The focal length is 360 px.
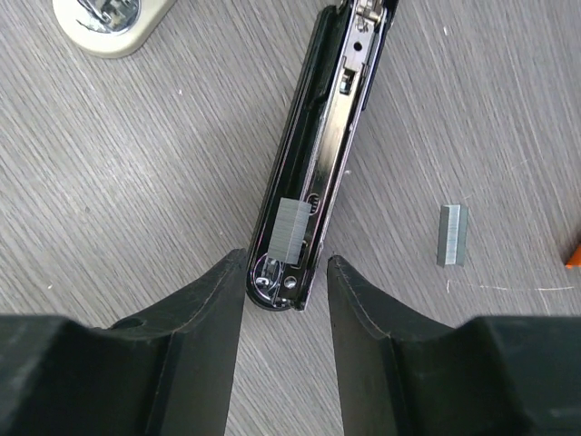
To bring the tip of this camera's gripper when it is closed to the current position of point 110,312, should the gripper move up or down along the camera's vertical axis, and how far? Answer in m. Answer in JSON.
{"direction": "down", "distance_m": 0.029}

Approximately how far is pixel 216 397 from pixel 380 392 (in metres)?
0.050

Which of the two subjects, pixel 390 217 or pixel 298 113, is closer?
pixel 298 113

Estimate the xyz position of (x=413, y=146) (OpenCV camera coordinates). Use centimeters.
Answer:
(6.7, -3.9, 19.4)

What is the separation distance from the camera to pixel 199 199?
0.575ft

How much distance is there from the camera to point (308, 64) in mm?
169

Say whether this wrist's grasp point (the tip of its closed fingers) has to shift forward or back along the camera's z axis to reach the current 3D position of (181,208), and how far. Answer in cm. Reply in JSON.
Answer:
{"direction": "forward", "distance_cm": 2.5}

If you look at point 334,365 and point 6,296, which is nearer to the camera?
point 6,296

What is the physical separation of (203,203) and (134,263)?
0.045 metres

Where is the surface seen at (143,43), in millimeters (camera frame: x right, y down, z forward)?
(-66, -78, 158)

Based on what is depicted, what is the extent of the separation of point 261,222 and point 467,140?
0.127 metres

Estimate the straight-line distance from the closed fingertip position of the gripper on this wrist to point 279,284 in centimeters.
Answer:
1.9

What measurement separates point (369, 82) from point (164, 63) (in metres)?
0.094

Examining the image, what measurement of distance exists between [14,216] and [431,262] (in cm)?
21.5

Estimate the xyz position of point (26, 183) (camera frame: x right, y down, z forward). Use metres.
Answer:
(-0.119, -0.015, 0.158)

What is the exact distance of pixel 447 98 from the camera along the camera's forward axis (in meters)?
0.193

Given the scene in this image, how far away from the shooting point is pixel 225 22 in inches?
6.46

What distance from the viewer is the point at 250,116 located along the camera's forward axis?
6.83 inches

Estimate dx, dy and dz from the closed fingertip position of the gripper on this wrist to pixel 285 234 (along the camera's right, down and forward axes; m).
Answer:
(0.000, -0.010, 0.010)

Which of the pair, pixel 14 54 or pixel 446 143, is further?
pixel 446 143

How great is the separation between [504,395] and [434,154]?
182 millimetres

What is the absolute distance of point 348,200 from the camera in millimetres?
191

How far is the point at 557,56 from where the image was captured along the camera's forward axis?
20.3 centimetres

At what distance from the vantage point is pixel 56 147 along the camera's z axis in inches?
6.24

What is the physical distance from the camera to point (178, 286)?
0.180 metres
